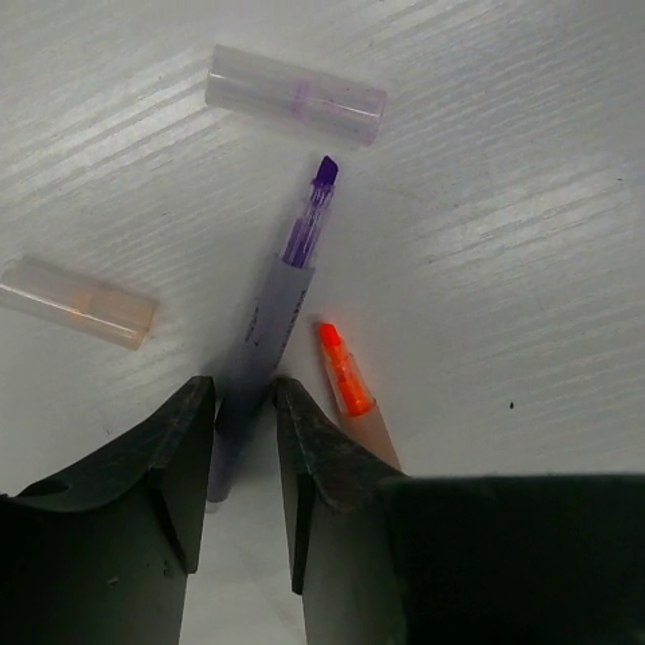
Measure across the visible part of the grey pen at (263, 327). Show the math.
Physical size ≈ 1.1 cm
Edges: (250, 322), (288, 337)
Apparent size = sqrt((288 - 250)^2 + (337 - 322)^2) = 41 px
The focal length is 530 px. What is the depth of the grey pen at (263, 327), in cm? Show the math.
Distance = focal length * physical size / apparent size = 530 * 1.1 / 41 = 14.2 cm
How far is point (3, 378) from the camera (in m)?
0.15
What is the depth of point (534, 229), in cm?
13.0
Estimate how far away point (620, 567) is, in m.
0.03
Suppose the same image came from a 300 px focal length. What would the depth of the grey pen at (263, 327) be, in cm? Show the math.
Distance = focal length * physical size / apparent size = 300 * 1.1 / 41 = 8.0 cm
